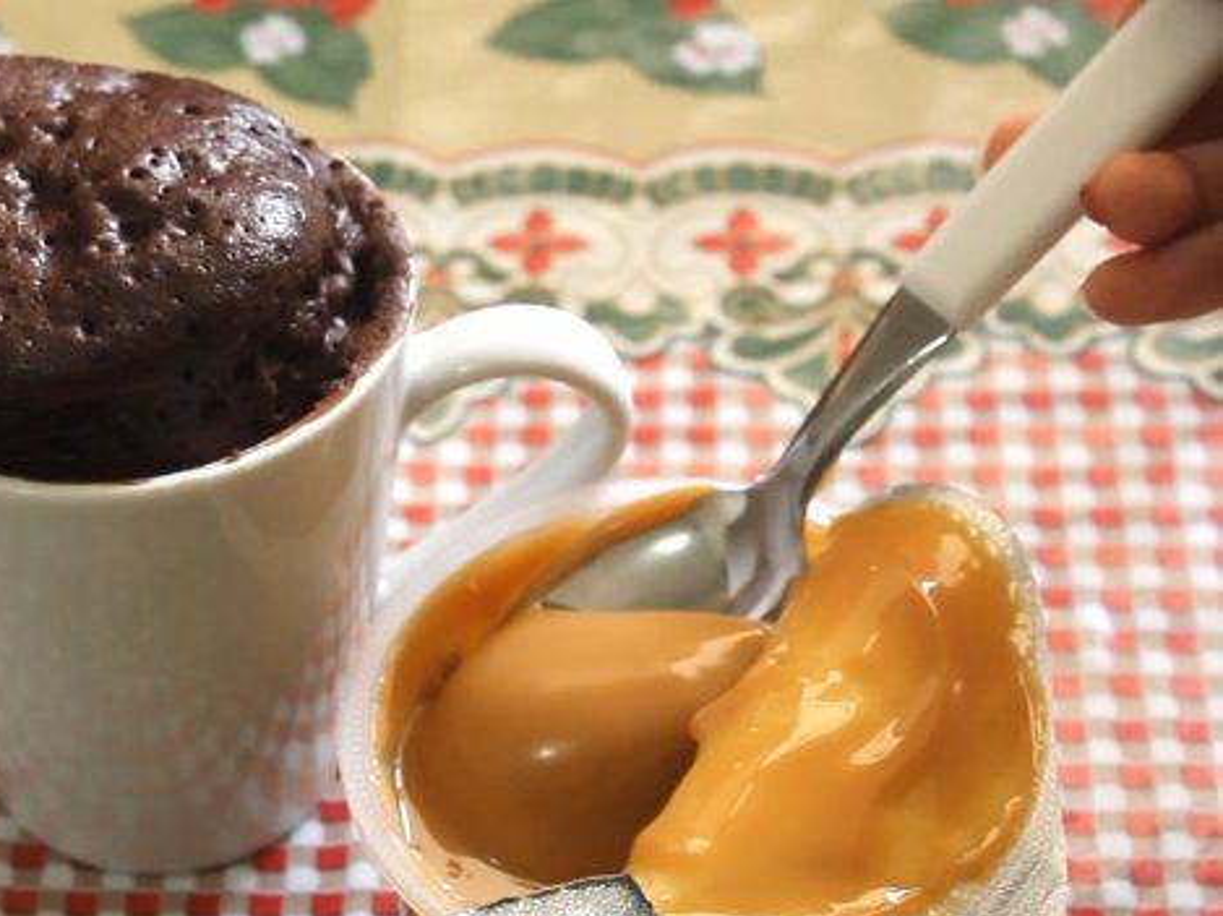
What depth does the camera see the mug handle at <533, 358> at?
A) 1.799m
B) 0.569m
C) 1.012m
-> B) 0.569m
Which sits in front relative to the camera, the spot at pixel <739, 275> or the white ceramic mug?
A) the white ceramic mug
B) the spot at pixel <739, 275>
-> A) the white ceramic mug
am i right that the spot at pixel <1039, 476> is further from camera than the chocolate cake top
A) Yes
B) No
-> A) Yes
At what distance from the camera does the mug rim appear?
A) 0.526m
B) 0.775m
C) 1.140m
-> A) 0.526m
Please tell me the depth of the spot at pixel <509, 609> as seen from the camera.
A) 0.231m
B) 0.583m
C) 0.367m
-> B) 0.583m
dist the spot at pixel <509, 609> to the mug handle at <533, 358>?
A) 0.179m
B) 0.086m
C) 0.373m
D) 0.041m
-> D) 0.041m
What depth would a depth sensor at the camera report for the spot at pixel <113, 468>?
A) 0.316m
B) 0.532m
-> B) 0.532m
